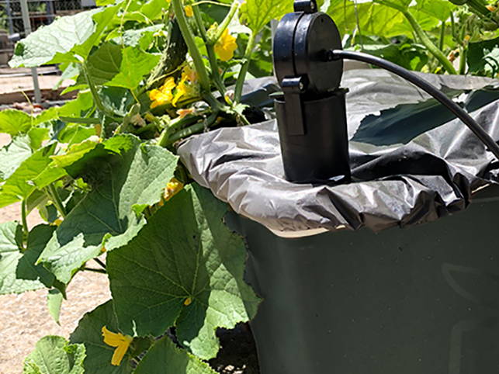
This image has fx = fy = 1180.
between the green leaf at (x=183, y=274) and the black watering device at (x=310, y=97) which is further from camera -> the green leaf
Which of these is closer to the viewer: the spot at pixel (x=308, y=90) or the spot at pixel (x=210, y=256)? -> the spot at pixel (x=308, y=90)
Is the separation between the spot at pixel (x=126, y=307) and the camera under 200 cm? True or false? -> true
please estimate depth for the spot at pixel (x=191, y=91)
Give it in cm. -> 117.1 cm
Distance, the black watering device at (x=310, y=97) to the green leaf at (x=183, y=274), in cm? -> 27.1 cm
